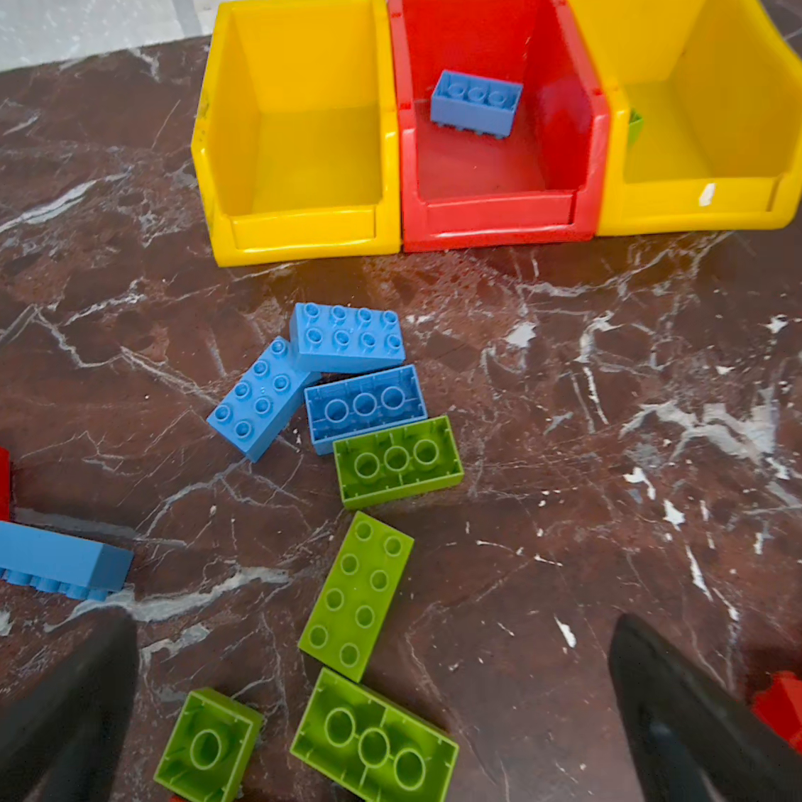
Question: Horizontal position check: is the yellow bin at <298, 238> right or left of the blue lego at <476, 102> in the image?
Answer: Left

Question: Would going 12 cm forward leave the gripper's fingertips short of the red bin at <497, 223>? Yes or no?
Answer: Yes

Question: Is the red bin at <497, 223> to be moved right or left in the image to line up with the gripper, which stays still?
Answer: Left

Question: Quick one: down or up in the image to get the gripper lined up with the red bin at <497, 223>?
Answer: Up

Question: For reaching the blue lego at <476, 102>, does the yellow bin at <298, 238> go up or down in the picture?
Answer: Up

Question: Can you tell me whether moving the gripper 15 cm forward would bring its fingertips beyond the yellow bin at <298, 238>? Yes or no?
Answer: No

